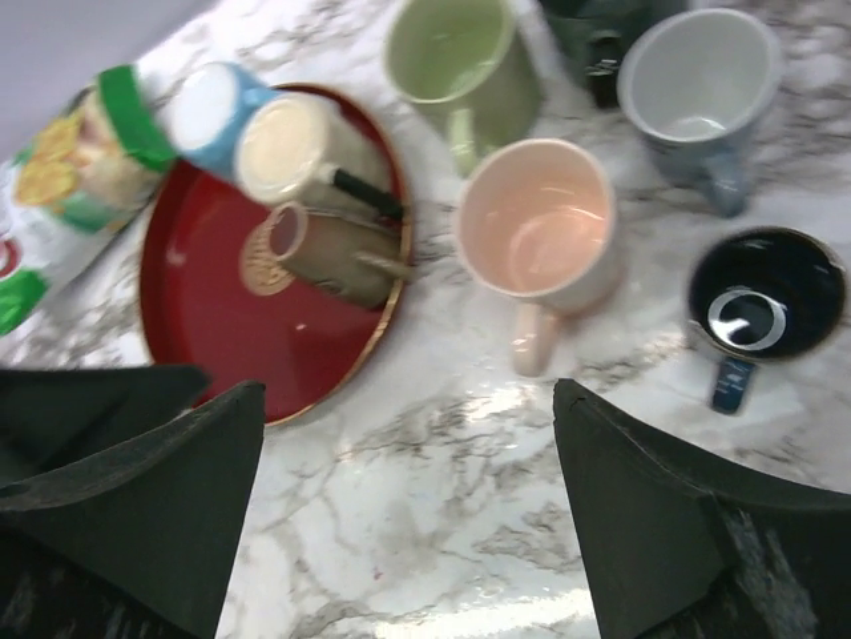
From the camera's perspective, if the gripper moves sideways to knock the brown mug near x=350, y=258 aside, is the gripper side closest to the brown mug near x=350, y=258 its left or right?
Answer: Left.
From the viewpoint of someone looking back toward the camera, is the pink mug near x=536, y=220 left of the brown mug near x=350, y=258?
Answer: Yes.
In the camera image, which side of the pink mug near x=536, y=220, right or left, is the one nearer the gripper?
Answer: Left.
